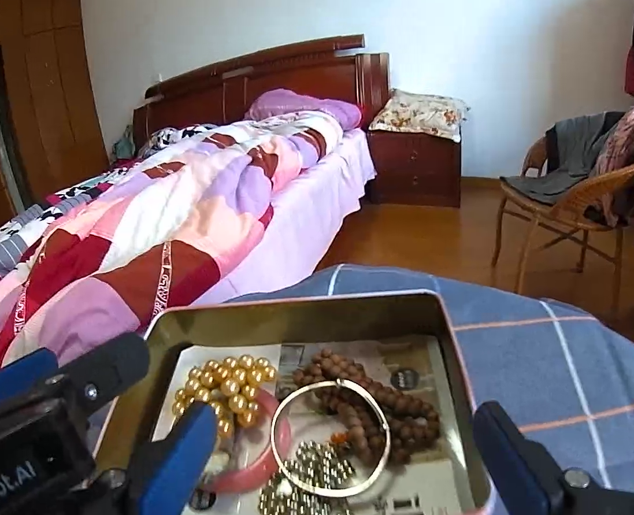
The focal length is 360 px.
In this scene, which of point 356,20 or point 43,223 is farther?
point 356,20

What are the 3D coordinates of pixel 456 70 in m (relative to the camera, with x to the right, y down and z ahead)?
(0.844, -1.220, 1.896)

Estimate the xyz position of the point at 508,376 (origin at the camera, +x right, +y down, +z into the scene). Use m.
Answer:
(0.126, 0.075, 0.199)

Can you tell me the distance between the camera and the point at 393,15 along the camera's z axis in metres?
1.840

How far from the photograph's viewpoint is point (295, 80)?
6.812 ft

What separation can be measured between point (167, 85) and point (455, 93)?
2.119 meters

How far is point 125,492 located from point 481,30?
2.460 metres

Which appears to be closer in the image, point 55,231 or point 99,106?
point 55,231

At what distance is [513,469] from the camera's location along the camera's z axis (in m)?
0.066

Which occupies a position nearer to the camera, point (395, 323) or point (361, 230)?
point (395, 323)

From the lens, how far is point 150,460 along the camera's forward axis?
0.233 ft

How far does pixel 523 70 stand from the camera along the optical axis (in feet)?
5.687

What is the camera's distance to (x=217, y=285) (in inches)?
28.05

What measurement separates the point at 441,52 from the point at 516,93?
1.759 feet

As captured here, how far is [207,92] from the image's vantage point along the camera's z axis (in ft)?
7.570

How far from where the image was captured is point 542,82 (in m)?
1.721

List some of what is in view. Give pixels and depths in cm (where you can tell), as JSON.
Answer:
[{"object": "thin silver bangle", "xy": [330, 438]}, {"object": "printed paper sheet", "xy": [427, 505], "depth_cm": 13.8}, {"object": "bed", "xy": [162, 228], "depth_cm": 74.4}, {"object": "brown wooden bead strand", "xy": [386, 401]}, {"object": "wicker chair", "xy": [572, 204], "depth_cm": 79.5}]

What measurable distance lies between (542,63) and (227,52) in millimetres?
2152
